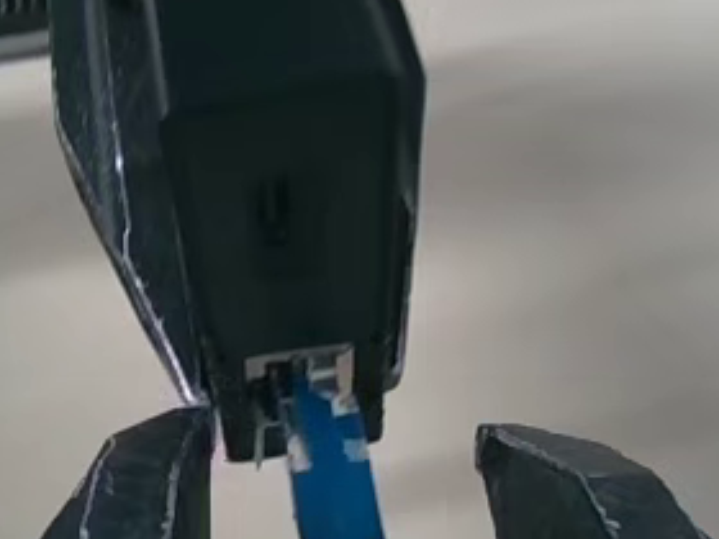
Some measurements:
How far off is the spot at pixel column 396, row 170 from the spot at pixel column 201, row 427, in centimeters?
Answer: approximately 2.9 centimeters
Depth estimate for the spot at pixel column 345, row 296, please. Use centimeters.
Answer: approximately 10.5 centimeters
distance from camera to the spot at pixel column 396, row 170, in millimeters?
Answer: approximately 95 millimeters
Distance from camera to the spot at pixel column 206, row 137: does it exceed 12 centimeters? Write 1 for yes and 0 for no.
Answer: 0
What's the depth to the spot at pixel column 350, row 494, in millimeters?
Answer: approximately 110 millimeters
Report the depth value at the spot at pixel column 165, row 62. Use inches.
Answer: approximately 3.6 inches
